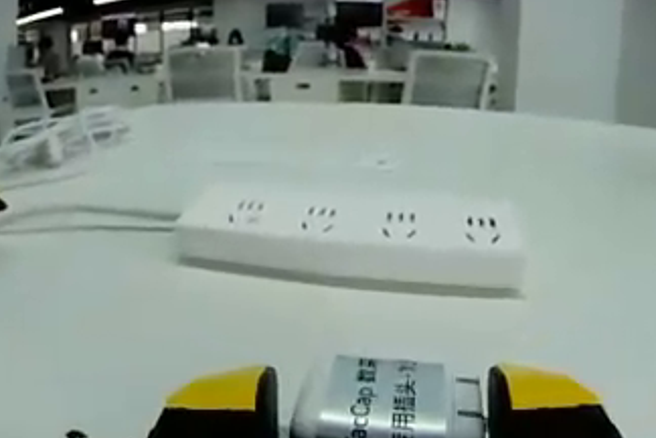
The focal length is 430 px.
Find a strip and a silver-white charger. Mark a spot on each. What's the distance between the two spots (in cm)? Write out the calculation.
Strip: at (355, 236), depth ≈ 23.2 cm
Silver-white charger: at (389, 422), depth ≈ 9.4 cm
Gap across the image ≈ 3.5 cm
Depth gap = 23.2 − 9.4 = 13.8 cm
Straight-line distance = √(gap across the image² + depth gap²) = √(3.5² + 13.8²) = 14.2 cm
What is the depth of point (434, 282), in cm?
23.9
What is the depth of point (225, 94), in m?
2.241
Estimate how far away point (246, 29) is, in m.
4.692
